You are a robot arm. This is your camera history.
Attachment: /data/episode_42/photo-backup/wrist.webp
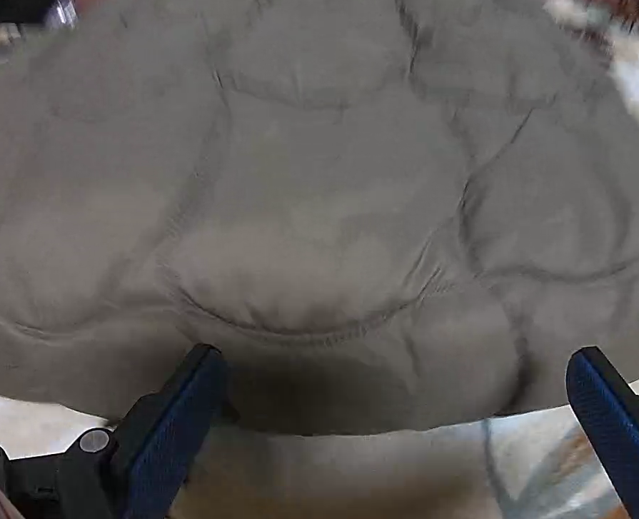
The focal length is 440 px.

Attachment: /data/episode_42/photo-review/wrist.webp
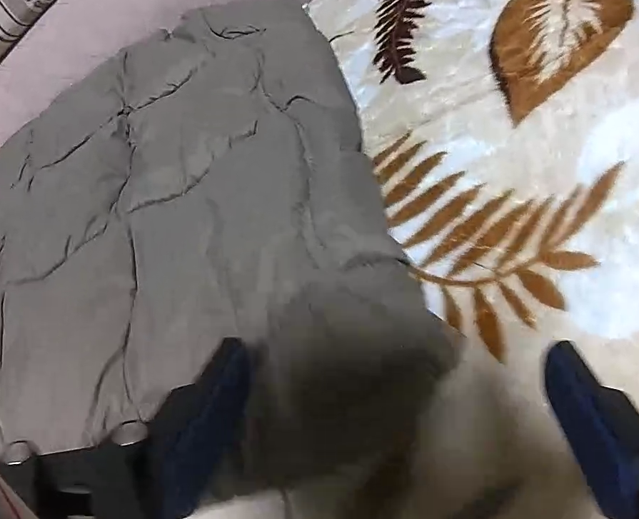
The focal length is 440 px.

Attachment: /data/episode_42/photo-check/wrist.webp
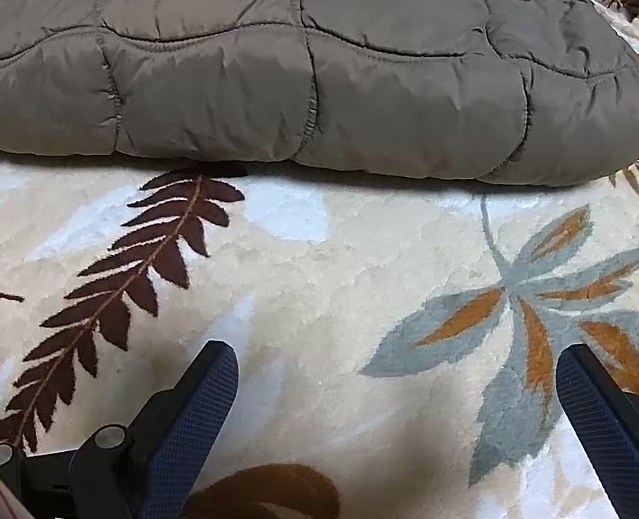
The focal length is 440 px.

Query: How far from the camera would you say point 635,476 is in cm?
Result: The range from the camera to point 635,476 is 6.0 centimetres.
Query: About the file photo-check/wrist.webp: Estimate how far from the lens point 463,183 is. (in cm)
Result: The image puts point 463,183 at a depth of 24.5 centimetres.
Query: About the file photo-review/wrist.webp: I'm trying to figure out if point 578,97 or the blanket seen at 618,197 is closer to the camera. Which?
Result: Looking at point 578,97 and the blanket seen at 618,197, the camera sits closer to the blanket seen at 618,197.
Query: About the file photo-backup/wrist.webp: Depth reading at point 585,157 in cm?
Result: As far as I can tell, point 585,157 is 14.9 centimetres from the camera.
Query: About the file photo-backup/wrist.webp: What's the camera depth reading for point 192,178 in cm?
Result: The camera is separated from point 192,178 by 14.2 centimetres.
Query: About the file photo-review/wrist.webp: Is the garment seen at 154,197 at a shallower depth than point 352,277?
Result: Nope.
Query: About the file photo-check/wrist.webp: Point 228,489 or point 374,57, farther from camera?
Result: Given point 228,489 and point 374,57, the farther one from the lens is point 374,57.
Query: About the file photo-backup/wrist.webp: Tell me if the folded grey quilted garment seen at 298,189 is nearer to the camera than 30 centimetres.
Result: Yep.
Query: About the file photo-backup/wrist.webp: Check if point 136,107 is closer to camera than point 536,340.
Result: Nope.
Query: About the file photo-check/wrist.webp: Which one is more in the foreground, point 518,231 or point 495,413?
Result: Comparing point 518,231 and point 495,413, the smaller distance from the camera belongs to point 495,413.
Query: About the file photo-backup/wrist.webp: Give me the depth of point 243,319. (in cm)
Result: Relative to the camera, point 243,319 sits at a depth of 12.9 centimetres.
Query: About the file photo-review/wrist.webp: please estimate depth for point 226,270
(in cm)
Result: The camera depth at point 226,270 is 15.4 centimetres.
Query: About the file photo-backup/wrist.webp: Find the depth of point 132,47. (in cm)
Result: The range from the camera to point 132,47 is 18.7 centimetres.
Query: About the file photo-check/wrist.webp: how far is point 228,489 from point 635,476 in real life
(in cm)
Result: Straight-line distance, point 635,476 to point 228,489: 13.6 centimetres.
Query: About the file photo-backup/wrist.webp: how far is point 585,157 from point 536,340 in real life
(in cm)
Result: Point 585,157 lies at a distance from point 536,340 of about 8.1 centimetres.
